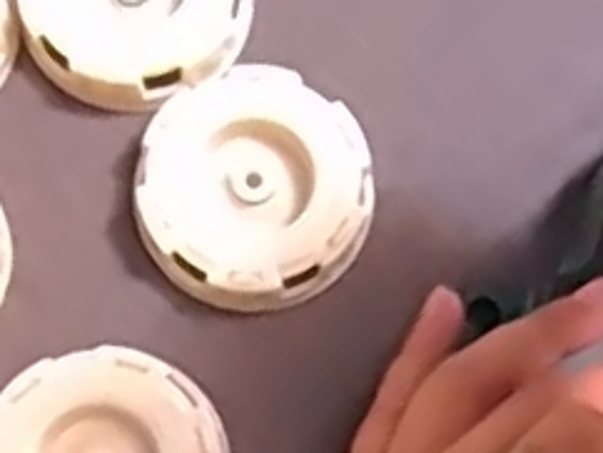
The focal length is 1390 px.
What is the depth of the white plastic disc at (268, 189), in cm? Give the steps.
Opposite edges: (252, 65), (252, 313)
Physical size ≈ 6.6 cm
Size in the image = 313 - 65 = 248 px
Distance = focal length · physical size / size in the image = 1390 · 6.6 / 248 = 37.0 cm
